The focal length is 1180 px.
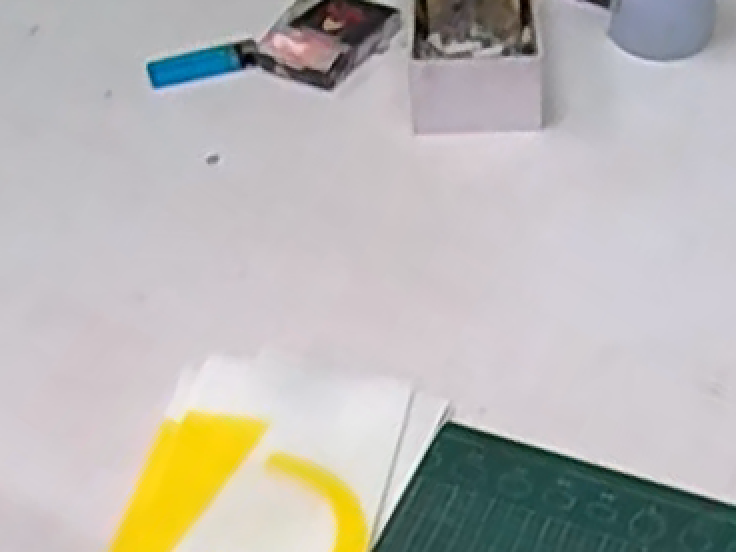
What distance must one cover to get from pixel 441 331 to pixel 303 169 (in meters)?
0.180

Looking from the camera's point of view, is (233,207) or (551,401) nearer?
(551,401)

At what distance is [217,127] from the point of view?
2.734ft

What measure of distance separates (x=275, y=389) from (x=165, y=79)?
1.044ft

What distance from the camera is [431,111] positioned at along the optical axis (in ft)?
2.617

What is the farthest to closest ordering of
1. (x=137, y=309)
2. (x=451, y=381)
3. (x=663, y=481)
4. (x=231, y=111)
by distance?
(x=231, y=111)
(x=137, y=309)
(x=451, y=381)
(x=663, y=481)

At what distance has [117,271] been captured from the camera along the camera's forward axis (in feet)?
2.453

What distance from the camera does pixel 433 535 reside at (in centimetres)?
57.7

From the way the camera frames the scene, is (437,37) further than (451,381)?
Yes

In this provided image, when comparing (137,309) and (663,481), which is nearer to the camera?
(663,481)

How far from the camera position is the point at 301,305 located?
0.690 m

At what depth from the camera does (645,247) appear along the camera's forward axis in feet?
2.374

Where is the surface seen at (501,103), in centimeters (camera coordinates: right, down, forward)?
(8.9, -11.6, 78.7)

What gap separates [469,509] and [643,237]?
23.8cm

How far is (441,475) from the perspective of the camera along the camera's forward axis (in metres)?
0.602

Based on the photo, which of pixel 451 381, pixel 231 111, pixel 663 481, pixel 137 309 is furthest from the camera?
pixel 231 111

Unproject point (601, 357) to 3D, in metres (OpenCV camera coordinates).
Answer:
(0.132, 0.046, 0.658)

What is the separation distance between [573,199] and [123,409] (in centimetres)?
31.0

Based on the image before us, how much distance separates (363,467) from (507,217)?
0.220m

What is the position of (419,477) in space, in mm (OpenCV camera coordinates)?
(26, 103, 602)

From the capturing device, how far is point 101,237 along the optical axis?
77.5 centimetres

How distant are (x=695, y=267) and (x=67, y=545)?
1.272 ft

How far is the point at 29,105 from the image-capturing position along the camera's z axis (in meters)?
0.890
